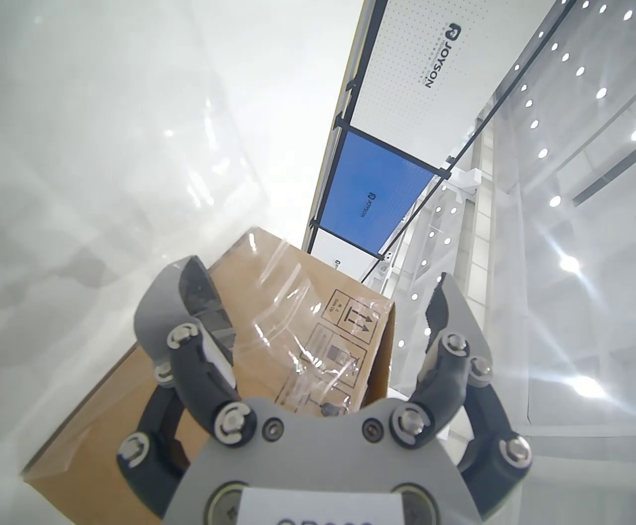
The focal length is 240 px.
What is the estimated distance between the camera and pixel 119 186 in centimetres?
10.0

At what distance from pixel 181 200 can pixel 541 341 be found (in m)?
6.349

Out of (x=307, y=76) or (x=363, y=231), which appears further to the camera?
(x=363, y=231)

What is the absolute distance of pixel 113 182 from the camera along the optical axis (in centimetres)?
9.7

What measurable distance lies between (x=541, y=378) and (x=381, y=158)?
521.9 cm

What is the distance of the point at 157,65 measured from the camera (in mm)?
88

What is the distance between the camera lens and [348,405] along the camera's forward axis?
0.171m

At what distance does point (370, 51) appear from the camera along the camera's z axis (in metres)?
1.730

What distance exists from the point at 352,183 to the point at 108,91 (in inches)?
108.22

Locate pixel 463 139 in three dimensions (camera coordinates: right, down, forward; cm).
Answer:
(115.5, -102.0, 191.2)

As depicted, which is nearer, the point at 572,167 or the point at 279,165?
the point at 279,165

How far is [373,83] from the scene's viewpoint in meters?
1.879

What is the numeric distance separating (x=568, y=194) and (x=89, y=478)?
6.874 meters

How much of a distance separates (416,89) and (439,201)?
5483 mm

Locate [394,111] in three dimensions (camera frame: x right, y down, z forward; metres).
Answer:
(0.595, -1.282, 1.976)

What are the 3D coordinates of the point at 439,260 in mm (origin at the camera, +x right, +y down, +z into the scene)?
(3115, -65, 6373)

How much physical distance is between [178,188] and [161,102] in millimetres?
45

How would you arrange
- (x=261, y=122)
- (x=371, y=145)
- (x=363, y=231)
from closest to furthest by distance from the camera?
(x=261, y=122) → (x=371, y=145) → (x=363, y=231)

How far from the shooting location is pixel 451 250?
6.082 metres

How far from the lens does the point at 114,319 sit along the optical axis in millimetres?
134

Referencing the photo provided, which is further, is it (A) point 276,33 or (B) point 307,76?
(B) point 307,76

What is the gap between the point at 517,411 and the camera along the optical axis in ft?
14.436

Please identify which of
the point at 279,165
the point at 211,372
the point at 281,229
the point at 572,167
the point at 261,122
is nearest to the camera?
the point at 211,372
